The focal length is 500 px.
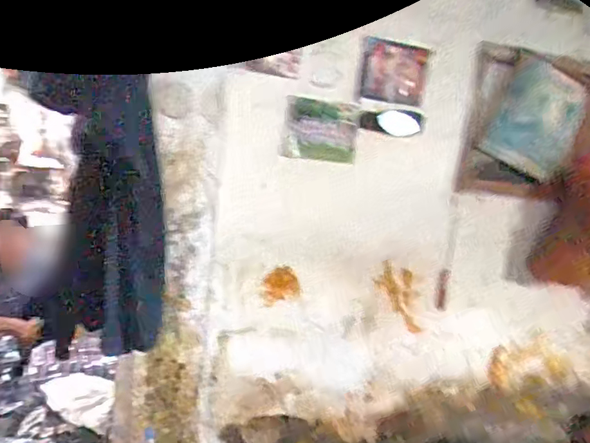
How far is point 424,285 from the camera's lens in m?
1.766

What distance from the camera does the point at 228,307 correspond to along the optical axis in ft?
5.568

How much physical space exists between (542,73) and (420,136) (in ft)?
1.278

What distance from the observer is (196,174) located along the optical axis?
1.557 metres

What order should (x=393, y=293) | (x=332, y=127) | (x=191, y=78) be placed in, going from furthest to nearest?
(x=393, y=293) → (x=332, y=127) → (x=191, y=78)

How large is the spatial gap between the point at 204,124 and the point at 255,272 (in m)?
0.516

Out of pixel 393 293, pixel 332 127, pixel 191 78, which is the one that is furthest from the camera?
pixel 393 293

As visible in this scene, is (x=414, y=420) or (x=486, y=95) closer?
(x=486, y=95)

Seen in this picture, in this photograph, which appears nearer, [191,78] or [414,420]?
[191,78]

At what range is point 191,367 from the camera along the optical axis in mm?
1716

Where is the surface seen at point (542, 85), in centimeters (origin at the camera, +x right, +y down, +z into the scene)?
(73.2, -40.3, 149.4)

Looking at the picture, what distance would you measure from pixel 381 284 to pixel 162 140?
0.907 meters

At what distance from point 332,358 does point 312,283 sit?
298 millimetres

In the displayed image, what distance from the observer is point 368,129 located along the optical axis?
164.0cm

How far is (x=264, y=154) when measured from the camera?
5.349 feet

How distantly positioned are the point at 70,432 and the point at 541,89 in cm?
187.8

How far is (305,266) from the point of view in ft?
5.676

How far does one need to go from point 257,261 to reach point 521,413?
1.150 m

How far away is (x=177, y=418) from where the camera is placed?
5.695 feet

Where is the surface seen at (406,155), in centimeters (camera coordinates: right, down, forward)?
(36.6, -21.6, 164.9)

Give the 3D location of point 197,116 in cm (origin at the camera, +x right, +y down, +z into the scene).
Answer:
(-29.3, -31.3, 151.0)

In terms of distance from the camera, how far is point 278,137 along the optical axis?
1613mm
